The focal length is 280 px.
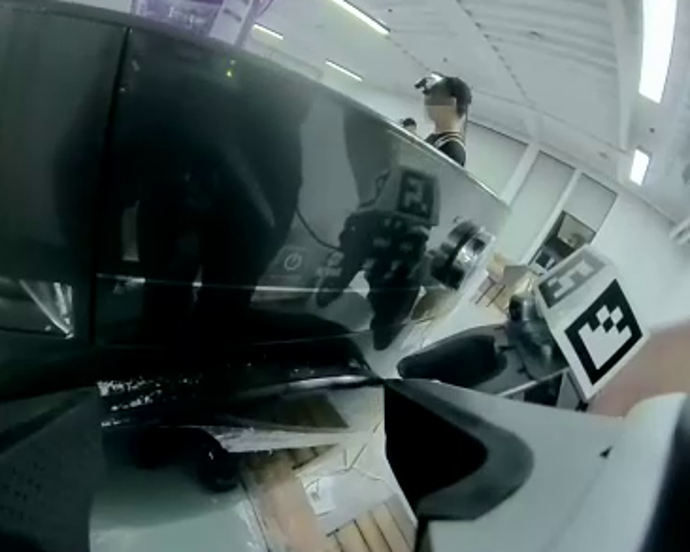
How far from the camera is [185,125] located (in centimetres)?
7.1

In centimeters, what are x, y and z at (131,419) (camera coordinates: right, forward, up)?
(-9.5, 10.2, -7.3)

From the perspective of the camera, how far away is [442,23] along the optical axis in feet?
9.270

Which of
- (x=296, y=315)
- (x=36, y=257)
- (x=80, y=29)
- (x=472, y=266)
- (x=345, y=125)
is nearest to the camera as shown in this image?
(x=80, y=29)

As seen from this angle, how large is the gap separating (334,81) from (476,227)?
18.656 feet

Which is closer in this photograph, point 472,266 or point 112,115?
point 112,115

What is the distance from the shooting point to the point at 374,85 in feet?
15.741

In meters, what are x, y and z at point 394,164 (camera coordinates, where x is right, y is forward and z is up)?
(0.027, 0.139, 0.054)

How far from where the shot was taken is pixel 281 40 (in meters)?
3.735

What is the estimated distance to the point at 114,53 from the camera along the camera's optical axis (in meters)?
0.045

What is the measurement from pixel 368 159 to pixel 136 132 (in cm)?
9.7

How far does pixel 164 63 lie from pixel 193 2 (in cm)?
22.4

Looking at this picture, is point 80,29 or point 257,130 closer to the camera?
point 80,29

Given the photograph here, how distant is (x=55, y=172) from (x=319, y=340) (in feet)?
0.579

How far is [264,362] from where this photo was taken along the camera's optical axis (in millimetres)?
168

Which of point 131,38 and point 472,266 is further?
point 472,266

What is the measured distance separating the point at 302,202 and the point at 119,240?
0.075 meters

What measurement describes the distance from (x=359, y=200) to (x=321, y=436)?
18.9 centimetres

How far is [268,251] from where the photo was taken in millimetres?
122

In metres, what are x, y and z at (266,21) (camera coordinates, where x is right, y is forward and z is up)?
(-0.897, 3.308, 3.910)

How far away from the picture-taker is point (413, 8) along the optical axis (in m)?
2.691

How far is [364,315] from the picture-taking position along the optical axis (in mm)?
212

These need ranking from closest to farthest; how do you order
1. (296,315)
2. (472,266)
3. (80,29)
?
(80,29) → (296,315) → (472,266)
